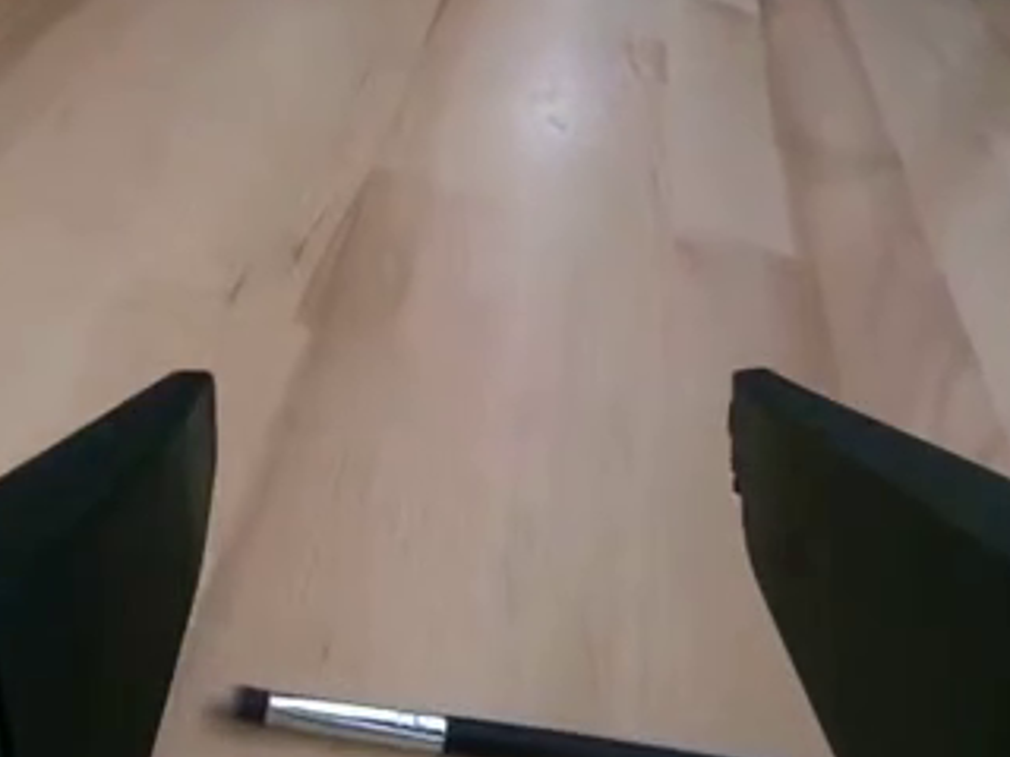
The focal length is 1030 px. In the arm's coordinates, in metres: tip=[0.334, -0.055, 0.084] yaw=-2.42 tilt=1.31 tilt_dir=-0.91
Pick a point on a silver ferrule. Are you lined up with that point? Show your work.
Silver ferrule: pixel (336, 720)
Going straight down, the gripper lands: below the image
Error right in the image ≈ 0.004 m
Error up in the image ≈ 0.017 m
Image right, in the arm's axes = (cos(yaw), sin(yaw)) = (cos(-2.42), sin(-2.42)) = (-0.751, -0.661)
Image up, in the arm's axes = (-sin(yaw), cos(yaw)) = (0.661, -0.751)
Move = error right * image right + error up * image up = 0.004 * (-0.751, -0.661) + 0.017 * (0.661, -0.751) = (0.008, -0.015) m
New position = tip + move = (0.334, -0.055) + (0.008, -0.015) = (0.342, -0.070) m
Length of the move = sqrt(0.008^2 + (-0.015)^2) = 0.017 m
Lined up (within 0.02 m)? 0.017 < 0.02, so yes
